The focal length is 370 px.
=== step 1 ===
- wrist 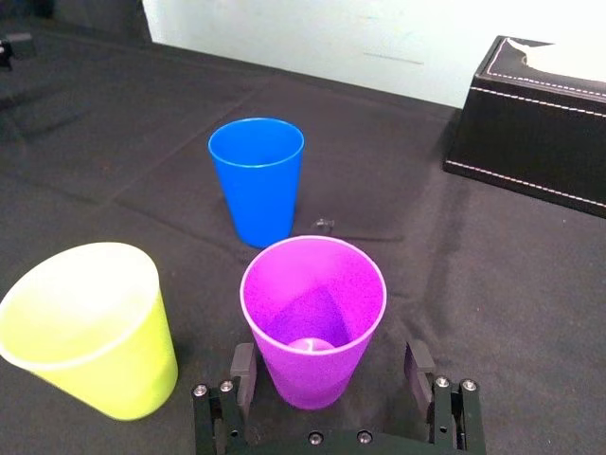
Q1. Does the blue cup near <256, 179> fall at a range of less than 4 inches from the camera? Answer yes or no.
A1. No

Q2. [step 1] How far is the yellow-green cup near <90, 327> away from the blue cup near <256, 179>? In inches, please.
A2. 4.9 inches

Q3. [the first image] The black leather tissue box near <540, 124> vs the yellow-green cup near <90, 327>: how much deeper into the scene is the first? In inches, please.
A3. 4.1 inches

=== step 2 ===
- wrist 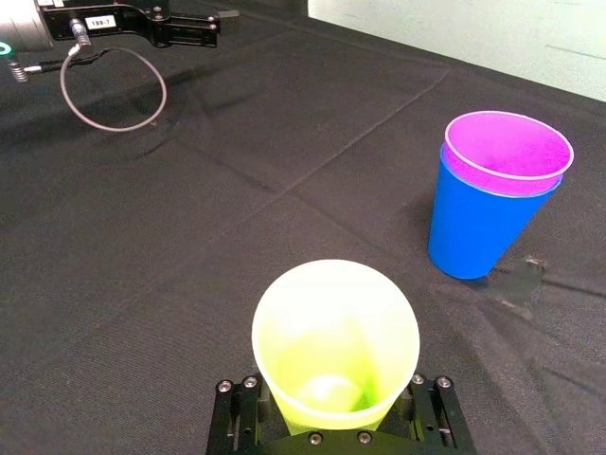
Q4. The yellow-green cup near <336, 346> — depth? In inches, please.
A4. 6.9 inches

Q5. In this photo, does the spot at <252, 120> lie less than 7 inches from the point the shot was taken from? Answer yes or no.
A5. No

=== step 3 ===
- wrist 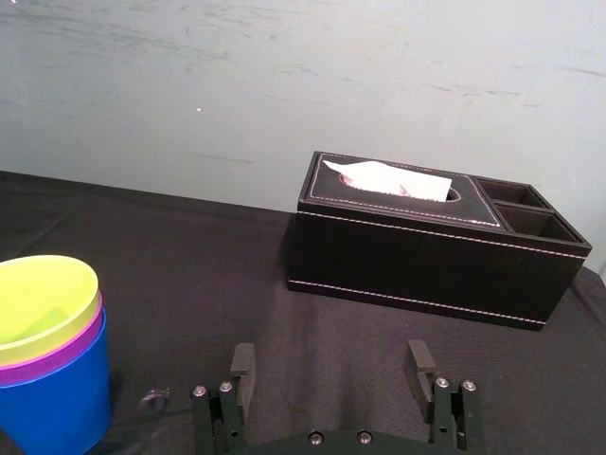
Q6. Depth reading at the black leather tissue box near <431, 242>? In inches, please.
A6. 12.1 inches

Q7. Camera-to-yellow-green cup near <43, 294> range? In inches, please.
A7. 7.8 inches

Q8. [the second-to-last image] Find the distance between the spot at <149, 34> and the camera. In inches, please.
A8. 12.2 inches

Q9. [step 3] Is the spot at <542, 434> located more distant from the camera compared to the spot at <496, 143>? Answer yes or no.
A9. No

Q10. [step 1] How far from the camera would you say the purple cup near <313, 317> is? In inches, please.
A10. 8.7 inches

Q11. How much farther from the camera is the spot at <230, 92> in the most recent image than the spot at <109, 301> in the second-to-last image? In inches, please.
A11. 16.5 inches

